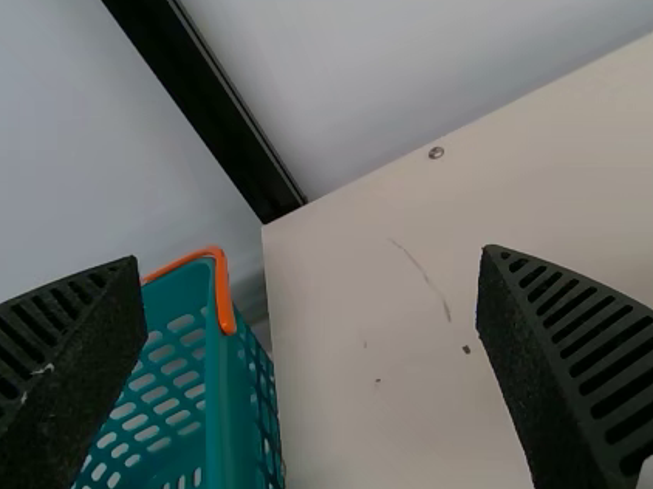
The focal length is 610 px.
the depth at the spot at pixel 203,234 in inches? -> 24.2 inches or so.
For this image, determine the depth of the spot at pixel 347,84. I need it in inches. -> Maybe 21.1 inches.
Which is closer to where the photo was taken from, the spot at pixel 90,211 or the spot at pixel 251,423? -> the spot at pixel 251,423
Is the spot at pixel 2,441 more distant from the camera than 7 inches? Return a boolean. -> false
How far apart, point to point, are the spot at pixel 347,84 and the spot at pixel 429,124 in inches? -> ~3.5 inches
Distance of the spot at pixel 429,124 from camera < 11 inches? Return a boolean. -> false
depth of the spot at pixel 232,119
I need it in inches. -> Roughly 19.5 inches from the viewpoint.
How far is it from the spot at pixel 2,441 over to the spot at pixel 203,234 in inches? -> The distance is about 21.3 inches.
